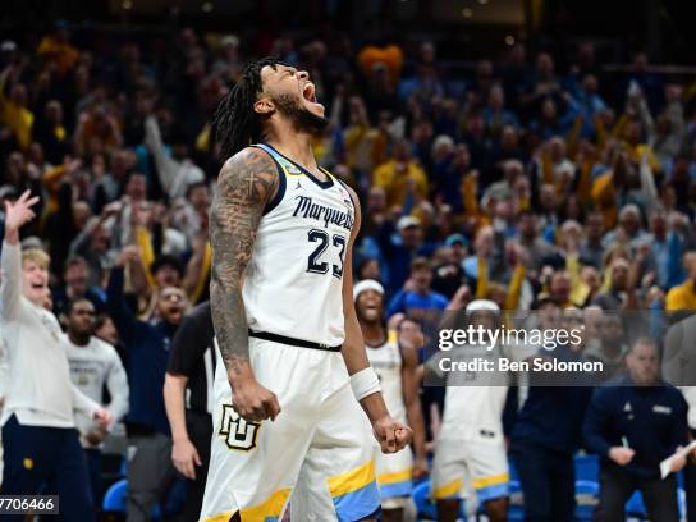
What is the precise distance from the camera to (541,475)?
20.3 metres

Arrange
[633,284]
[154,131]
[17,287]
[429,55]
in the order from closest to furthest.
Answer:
1. [17,287]
2. [633,284]
3. [154,131]
4. [429,55]

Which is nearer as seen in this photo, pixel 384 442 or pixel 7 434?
pixel 384 442

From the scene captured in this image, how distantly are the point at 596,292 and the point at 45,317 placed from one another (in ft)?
30.5

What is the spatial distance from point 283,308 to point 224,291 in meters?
0.28

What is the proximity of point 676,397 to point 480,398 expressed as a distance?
196 cm

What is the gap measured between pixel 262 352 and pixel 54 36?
1032 inches

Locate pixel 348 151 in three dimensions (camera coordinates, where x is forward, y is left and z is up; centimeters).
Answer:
(3281, -1, 127)

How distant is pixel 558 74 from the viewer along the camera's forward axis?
4065 cm

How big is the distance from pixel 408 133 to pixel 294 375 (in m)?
25.8

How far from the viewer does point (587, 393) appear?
819 inches

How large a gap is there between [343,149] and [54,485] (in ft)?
52.1

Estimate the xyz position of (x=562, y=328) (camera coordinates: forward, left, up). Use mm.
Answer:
(19935, -1507, -472)

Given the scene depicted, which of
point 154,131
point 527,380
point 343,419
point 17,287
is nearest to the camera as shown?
point 343,419

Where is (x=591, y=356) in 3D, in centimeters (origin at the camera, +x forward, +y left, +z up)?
(1833, -158, -62)

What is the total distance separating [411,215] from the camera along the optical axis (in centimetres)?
2981

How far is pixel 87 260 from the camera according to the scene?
1002 inches

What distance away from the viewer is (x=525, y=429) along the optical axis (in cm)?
2061

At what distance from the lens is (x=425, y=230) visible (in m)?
29.1

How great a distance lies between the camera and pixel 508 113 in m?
37.1

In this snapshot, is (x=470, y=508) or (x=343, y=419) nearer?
(x=343, y=419)

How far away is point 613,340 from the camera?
20.4 meters

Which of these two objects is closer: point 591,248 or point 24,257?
point 24,257
